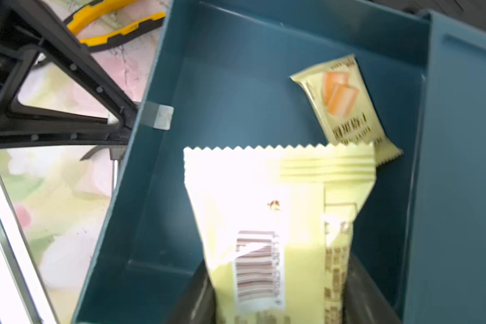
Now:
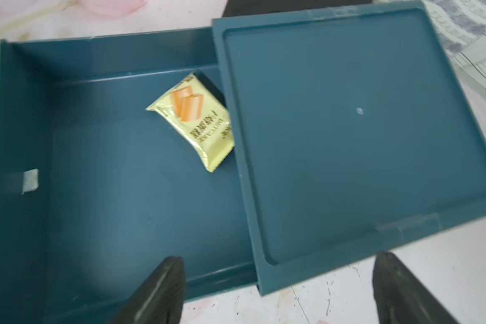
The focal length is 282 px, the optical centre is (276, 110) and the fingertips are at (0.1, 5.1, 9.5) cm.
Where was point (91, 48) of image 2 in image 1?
out of view
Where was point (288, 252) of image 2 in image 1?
out of view
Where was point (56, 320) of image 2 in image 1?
[139, 268]
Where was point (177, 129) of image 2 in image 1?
[319, 119]
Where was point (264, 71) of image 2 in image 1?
[465, 107]
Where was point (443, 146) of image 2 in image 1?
out of view
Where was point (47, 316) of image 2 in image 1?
[132, 259]
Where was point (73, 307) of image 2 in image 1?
[158, 260]
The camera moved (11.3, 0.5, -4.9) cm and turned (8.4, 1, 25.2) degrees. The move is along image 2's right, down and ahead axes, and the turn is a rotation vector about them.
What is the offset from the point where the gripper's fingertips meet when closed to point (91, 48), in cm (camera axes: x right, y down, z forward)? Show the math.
Same point in image 1: out of view, so can't triangulate
Depth by eye ≈ 22.5 cm
Right of the camera ≈ -14.8 cm
Down from the camera ≈ -4.6 cm
Offset = (right, down, depth) - fingertips = (-14.8, -4.6, 22.5) - (0.1, 5.1, 9.5) = (-14.9, -9.7, 13.0) cm
Between the fingers? no
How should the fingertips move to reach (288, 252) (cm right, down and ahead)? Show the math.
Same point in image 1: out of view, so can't triangulate
Depth by eye ≈ 18.0 cm
Right of the camera ≈ 0.8 cm
Down from the camera ≈ 8.4 cm
Offset = (right, down, depth) - fingertips = (0.8, 8.4, 18.0) - (0.1, 5.1, 9.5) = (0.7, 3.3, 8.5) cm
Between the fingers? no
